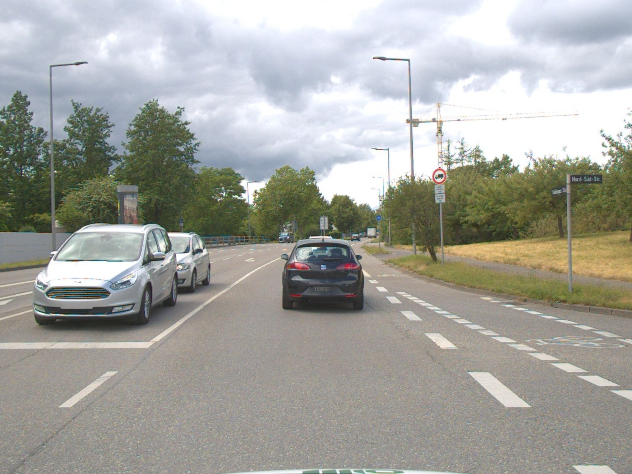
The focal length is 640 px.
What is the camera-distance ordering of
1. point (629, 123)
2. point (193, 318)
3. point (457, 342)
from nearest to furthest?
point (457, 342)
point (193, 318)
point (629, 123)

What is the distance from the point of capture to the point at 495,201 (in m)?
45.8

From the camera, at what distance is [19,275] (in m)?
24.2

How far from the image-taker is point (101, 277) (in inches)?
409

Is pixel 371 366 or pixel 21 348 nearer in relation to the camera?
pixel 371 366

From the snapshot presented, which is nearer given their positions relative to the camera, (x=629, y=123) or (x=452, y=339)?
(x=452, y=339)

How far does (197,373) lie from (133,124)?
63573mm

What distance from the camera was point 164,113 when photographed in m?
69.5

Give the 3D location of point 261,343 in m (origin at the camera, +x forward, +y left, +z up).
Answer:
(9.18, 0.79, -1.46)

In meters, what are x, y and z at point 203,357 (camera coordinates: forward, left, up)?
(8.13, 1.43, -1.46)

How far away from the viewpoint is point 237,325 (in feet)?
36.4

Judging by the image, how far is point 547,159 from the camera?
3862 cm

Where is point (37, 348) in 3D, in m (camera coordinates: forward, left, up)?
(8.65, 3.76, -1.43)

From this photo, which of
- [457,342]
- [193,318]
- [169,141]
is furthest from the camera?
[169,141]

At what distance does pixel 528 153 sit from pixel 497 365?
3422 centimetres

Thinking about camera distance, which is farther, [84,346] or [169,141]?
[169,141]

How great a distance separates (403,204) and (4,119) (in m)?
60.5

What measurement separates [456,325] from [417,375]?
14.1ft

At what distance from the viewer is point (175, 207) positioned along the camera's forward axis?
2590 inches

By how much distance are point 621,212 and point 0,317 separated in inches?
888

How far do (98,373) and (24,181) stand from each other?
71.3m

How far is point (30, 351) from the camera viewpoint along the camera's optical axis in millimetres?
8476

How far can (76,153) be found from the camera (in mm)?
69142
